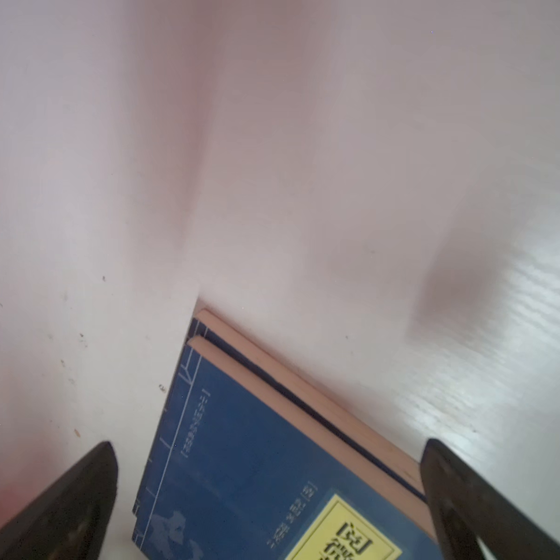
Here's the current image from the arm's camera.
**Question:** For the next grasp on the yellow label, shift left or shift right? Reply in plain English.
**Answer:** Pretty sure it's right.

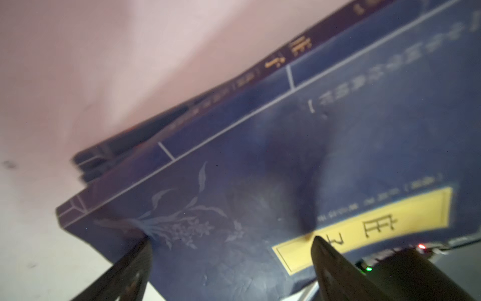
**Question:** For the next grasp on the yellow label, shift left or shift right? Reply in plain English.
**Answer:** Pretty sure it's right.

